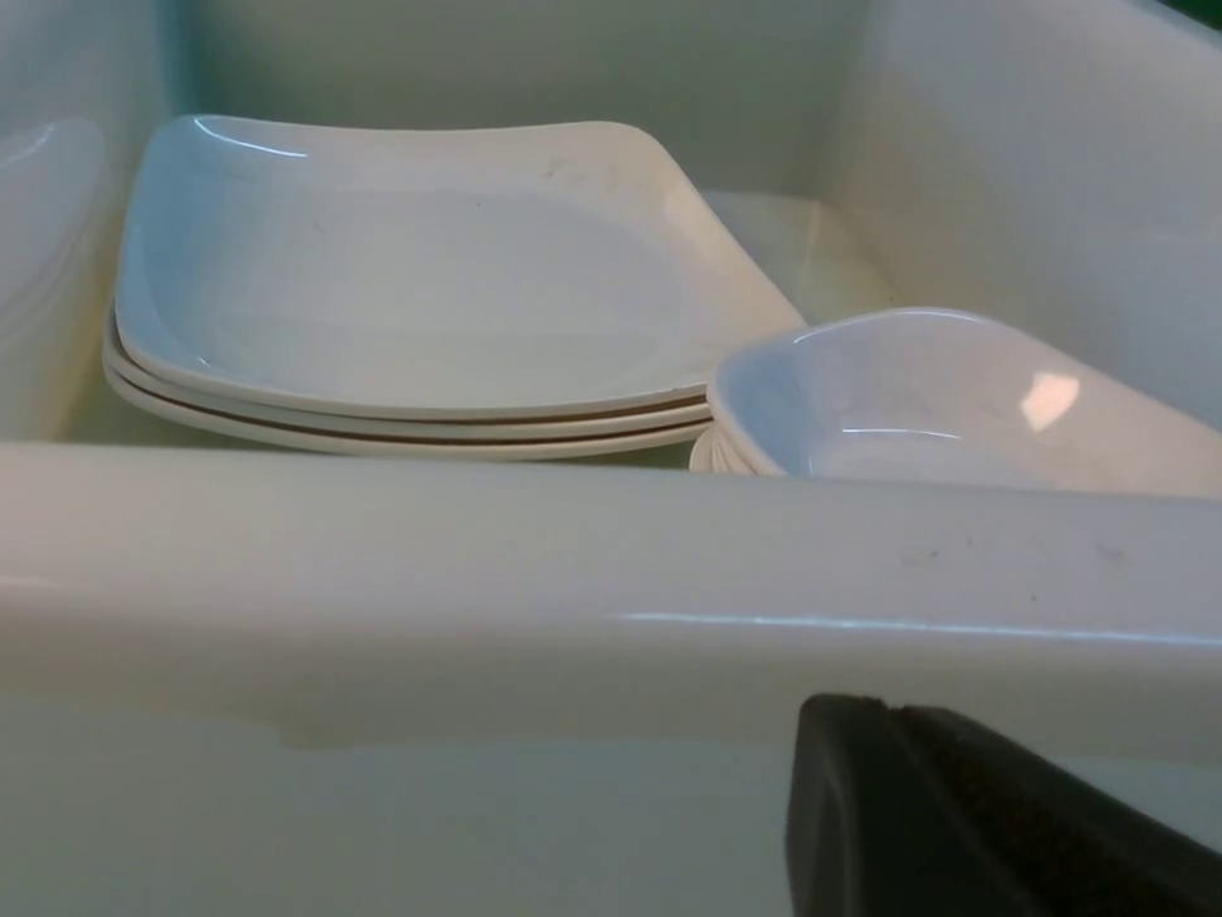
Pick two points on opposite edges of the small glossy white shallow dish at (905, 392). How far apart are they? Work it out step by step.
Real size ≈ 12.1 cm
Opposite edges: (711, 383), (1172, 409)
Apparent size = sqrt((1172 - 711)^2 + (409 - 383)^2) = 462 px
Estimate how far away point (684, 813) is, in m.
0.14
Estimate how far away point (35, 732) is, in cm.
14.6
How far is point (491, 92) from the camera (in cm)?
56.0
